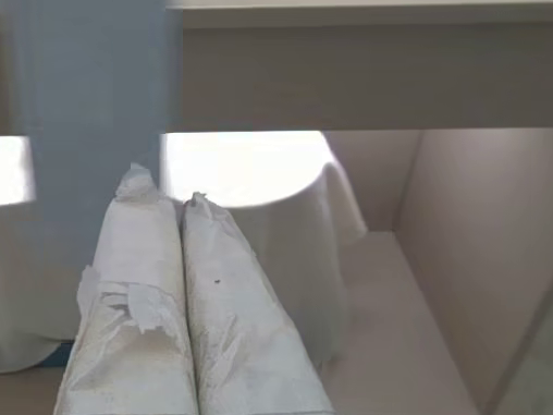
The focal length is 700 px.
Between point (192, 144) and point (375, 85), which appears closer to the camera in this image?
point (375, 85)

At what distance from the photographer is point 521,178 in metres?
0.82

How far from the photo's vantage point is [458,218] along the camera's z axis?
95.9 cm

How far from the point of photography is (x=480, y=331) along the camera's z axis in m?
0.90

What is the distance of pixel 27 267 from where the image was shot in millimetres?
750

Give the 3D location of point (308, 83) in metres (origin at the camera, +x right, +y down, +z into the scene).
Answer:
(0.021, -0.095, 0.578)

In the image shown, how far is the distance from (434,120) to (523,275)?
0.893ft

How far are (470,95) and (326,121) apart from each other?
0.373 ft

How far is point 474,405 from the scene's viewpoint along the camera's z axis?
910 mm

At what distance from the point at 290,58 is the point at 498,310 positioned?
17.59 inches

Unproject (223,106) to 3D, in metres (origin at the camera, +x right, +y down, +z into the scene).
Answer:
(-0.044, -0.080, 0.575)

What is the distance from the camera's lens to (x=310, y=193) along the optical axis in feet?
2.61

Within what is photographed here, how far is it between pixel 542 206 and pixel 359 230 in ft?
0.69

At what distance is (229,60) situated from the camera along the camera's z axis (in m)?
0.55

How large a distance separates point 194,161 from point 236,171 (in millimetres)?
48

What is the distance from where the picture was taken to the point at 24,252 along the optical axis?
2.432 ft

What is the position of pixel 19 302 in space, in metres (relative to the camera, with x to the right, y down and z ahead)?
(-0.292, 0.106, 0.771)

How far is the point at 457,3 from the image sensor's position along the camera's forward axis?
55.7 centimetres
